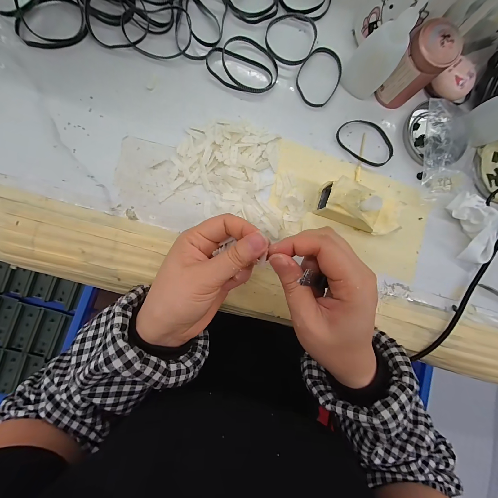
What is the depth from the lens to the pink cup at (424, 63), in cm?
24.3
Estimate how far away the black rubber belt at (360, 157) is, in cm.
26.9
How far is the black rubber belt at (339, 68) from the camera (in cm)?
26.2
